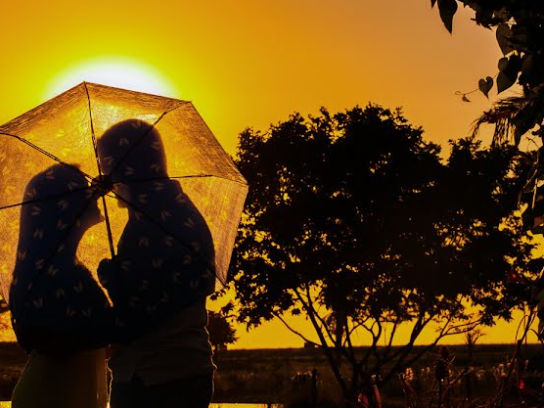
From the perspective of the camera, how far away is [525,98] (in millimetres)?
6104

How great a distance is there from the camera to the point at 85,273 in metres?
4.84

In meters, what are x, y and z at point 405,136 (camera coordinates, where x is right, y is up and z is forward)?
(3.18, 1.61, 25.51)

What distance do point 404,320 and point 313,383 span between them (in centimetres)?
404

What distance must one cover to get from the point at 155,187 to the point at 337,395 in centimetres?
2551

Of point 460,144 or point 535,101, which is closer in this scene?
point 535,101

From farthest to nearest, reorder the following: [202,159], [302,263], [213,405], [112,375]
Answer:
1. [213,405]
2. [302,263]
3. [202,159]
4. [112,375]

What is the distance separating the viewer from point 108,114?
5294 millimetres

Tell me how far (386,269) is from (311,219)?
223 cm

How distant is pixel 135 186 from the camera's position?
16.2 feet

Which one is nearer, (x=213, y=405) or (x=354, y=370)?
(x=354, y=370)

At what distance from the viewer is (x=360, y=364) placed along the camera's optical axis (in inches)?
1079

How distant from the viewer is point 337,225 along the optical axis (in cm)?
2533

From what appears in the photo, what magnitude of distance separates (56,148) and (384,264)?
2085cm

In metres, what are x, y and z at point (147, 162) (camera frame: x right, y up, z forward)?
(-0.58, 0.19, 5.03)

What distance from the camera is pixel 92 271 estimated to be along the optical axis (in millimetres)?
4887

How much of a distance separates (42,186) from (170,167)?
24.5 inches

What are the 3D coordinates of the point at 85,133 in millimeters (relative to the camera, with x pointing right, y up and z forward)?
(-901, 340, 5216)

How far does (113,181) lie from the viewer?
4957 mm

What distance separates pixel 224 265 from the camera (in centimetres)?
516

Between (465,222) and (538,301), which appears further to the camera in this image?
(465,222)

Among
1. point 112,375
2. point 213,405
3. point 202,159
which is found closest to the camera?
point 112,375

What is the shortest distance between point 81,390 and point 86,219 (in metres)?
0.80
